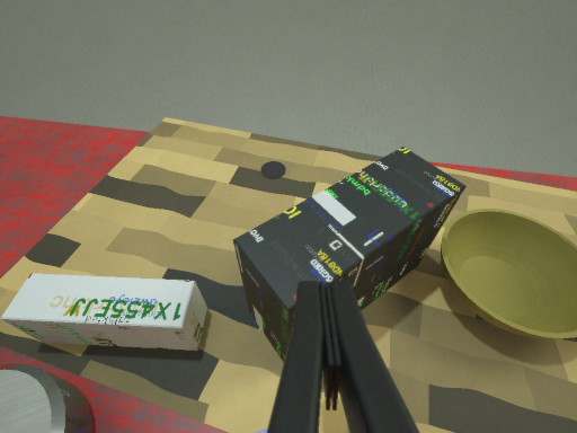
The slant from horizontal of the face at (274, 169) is 0°.
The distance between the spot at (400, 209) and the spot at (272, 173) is 16.8 centimeters.
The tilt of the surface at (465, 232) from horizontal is 58°.
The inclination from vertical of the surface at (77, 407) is 0°.
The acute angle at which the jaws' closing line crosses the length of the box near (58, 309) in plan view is 2°.
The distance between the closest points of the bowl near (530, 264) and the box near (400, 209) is 0.5 centimeters.
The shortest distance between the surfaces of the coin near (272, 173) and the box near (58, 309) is 13.9 centimeters.
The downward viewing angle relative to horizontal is 49°.
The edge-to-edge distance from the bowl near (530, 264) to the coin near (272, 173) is 15.3 centimeters.
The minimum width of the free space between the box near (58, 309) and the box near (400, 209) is 3.0 centimeters.
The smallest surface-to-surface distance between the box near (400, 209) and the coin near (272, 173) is 10.1 centimeters.
